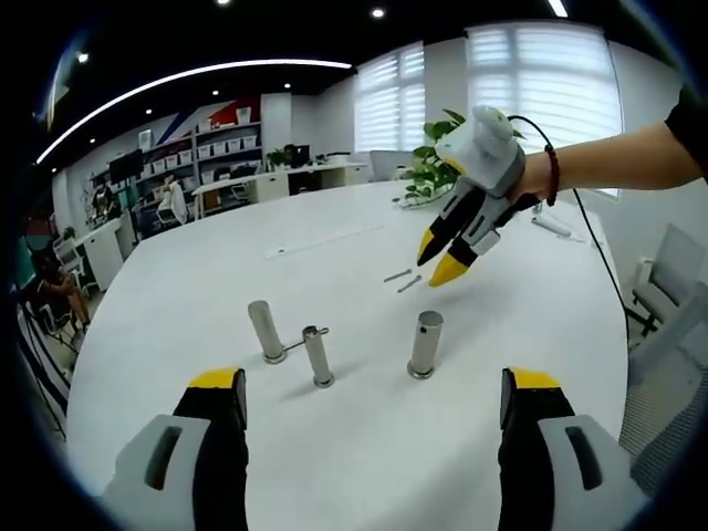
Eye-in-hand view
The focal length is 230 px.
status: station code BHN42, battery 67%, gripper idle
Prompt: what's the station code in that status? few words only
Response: Station code BHN42

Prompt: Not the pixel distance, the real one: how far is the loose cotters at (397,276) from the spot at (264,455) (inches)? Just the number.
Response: 11.6

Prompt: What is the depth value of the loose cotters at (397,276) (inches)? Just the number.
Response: 14.0

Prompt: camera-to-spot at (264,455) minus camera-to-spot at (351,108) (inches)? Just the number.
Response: -150.4

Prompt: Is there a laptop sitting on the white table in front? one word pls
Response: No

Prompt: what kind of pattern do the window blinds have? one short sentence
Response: The blinds have horizontal stripes.

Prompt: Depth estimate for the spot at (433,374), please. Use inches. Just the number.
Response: 7.8

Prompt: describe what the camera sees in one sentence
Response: A white table in an office with three upright metal pins and a couple of small loose metal pieces on it, a person's hand working a yellow-tipped gripper above, and another gripper's jaws at the bottom edge.

